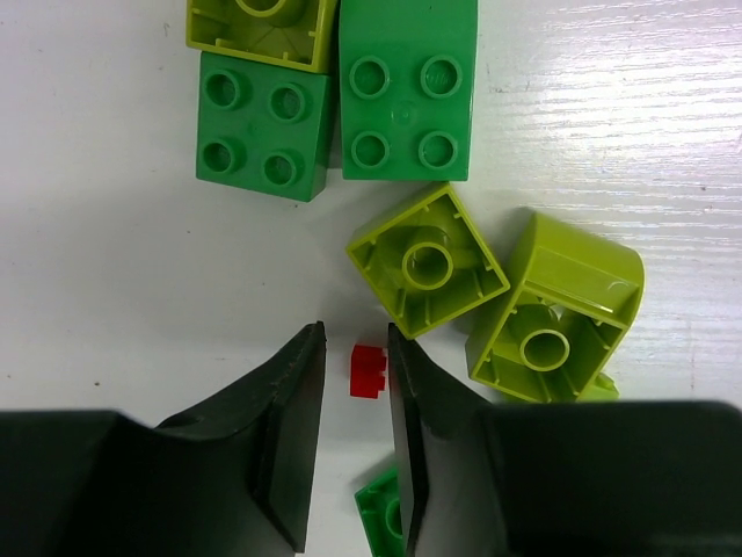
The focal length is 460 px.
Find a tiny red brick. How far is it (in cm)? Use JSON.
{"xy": [368, 371], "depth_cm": 14.9}
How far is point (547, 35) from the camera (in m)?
0.114
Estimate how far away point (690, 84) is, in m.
0.114
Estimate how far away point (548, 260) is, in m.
0.116
